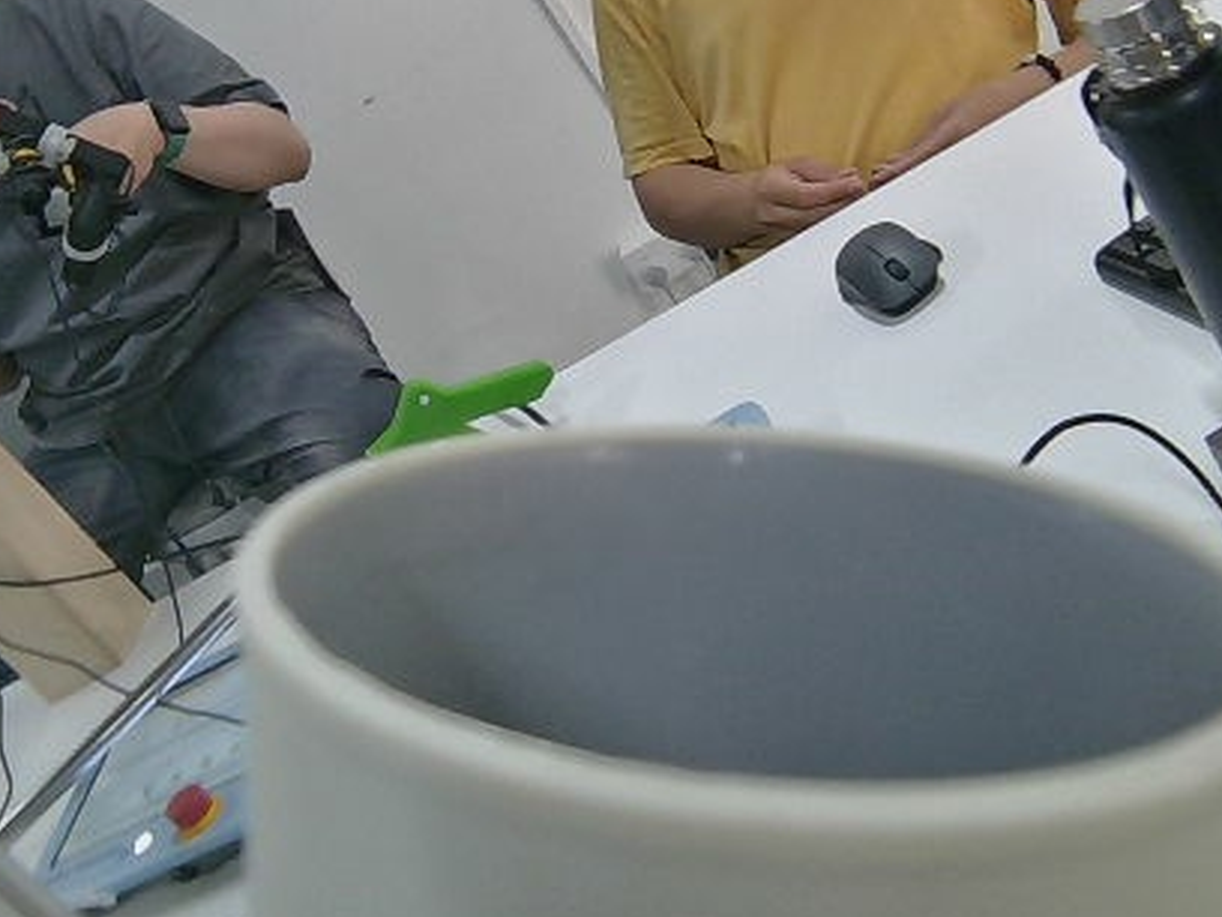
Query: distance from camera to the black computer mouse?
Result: Roughly 986 mm from the viewpoint.
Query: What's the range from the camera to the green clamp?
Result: The depth is 1091 mm.
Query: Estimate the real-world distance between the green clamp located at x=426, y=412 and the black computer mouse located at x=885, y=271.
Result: That's roughly 370 mm.
